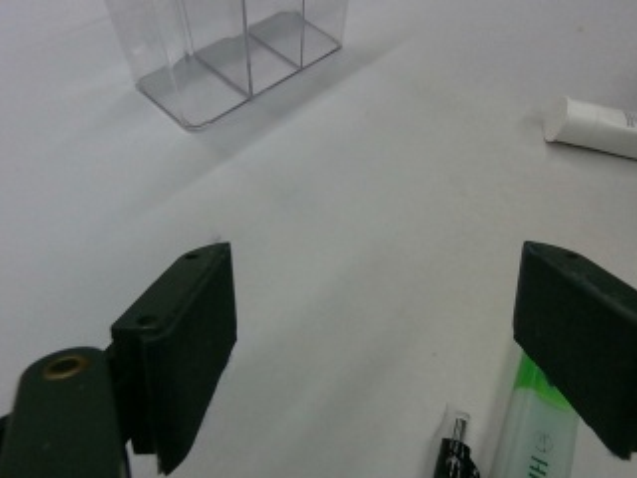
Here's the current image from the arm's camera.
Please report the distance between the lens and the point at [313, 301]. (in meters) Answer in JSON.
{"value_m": 0.190}
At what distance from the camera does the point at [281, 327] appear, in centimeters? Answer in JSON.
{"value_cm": 18.3}
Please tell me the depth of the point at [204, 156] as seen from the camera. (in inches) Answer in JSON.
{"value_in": 9.2}
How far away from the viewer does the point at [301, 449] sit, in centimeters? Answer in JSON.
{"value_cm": 15.7}
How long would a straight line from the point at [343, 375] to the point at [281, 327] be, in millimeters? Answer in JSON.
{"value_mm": 32}
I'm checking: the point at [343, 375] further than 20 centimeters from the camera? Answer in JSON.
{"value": false}
